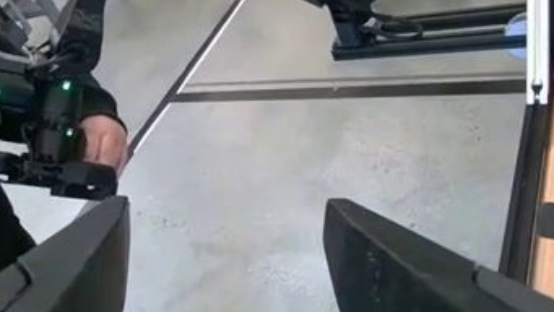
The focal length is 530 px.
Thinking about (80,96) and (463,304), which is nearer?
(463,304)

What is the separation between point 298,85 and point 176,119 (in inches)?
23.60

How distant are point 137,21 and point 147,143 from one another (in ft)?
4.871

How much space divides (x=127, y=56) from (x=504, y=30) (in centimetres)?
279.9

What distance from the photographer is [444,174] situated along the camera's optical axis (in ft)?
5.669

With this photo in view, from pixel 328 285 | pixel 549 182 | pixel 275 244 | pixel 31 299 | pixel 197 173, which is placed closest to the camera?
pixel 31 299

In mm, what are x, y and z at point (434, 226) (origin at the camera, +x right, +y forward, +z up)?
(434, 1604, -197)

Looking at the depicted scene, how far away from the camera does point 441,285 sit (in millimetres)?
74

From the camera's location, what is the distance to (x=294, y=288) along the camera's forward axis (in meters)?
1.598

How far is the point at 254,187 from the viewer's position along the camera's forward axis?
1965mm

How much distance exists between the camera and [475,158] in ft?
5.675

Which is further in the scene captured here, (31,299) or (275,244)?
(275,244)

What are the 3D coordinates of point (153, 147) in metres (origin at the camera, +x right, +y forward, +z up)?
(-0.568, 2.370, 0.041)

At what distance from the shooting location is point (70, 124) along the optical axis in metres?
0.447

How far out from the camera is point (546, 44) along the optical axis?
0.638 meters

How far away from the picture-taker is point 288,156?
201.8cm

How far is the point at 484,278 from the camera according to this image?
0.078 metres

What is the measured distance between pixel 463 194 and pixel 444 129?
0.293 meters

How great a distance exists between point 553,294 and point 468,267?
0.464 meters

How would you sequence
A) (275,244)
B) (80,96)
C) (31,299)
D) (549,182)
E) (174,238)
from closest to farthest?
(31,299)
(80,96)
(549,182)
(275,244)
(174,238)

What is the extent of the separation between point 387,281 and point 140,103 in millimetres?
2748

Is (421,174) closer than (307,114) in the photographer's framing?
Yes

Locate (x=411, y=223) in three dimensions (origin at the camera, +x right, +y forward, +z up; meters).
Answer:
(0.380, 1.636, -0.193)
